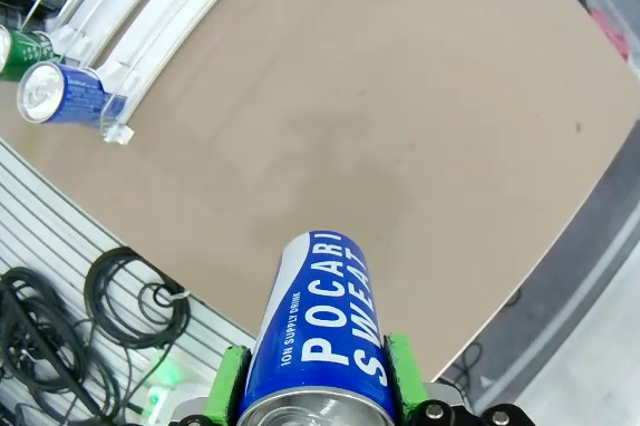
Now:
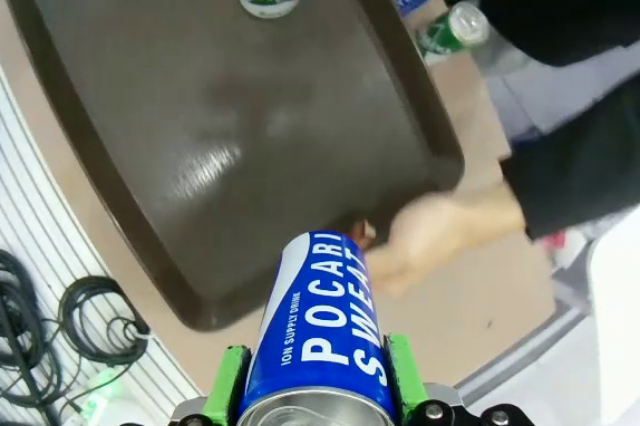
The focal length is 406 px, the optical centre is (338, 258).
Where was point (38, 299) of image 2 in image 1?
[64, 302]
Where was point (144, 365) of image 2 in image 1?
[194, 332]
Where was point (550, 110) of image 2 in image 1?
out of view
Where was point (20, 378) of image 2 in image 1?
[76, 398]
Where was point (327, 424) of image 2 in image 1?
moved
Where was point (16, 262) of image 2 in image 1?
[32, 274]
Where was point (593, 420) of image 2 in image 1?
out of view
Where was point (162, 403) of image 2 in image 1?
hidden
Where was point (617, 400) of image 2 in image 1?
out of view
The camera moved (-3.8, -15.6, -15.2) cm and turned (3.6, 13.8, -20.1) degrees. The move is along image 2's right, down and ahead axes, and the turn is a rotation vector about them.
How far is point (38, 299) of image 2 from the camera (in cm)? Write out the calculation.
In image 1: (64, 302)
Lens distortion: too large to triangulate
Depth by eye ≈ 60.9 cm
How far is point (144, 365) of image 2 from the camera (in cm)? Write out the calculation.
In image 1: (194, 332)
Lens distortion: too large to triangulate
Depth by eye ≈ 68.6 cm
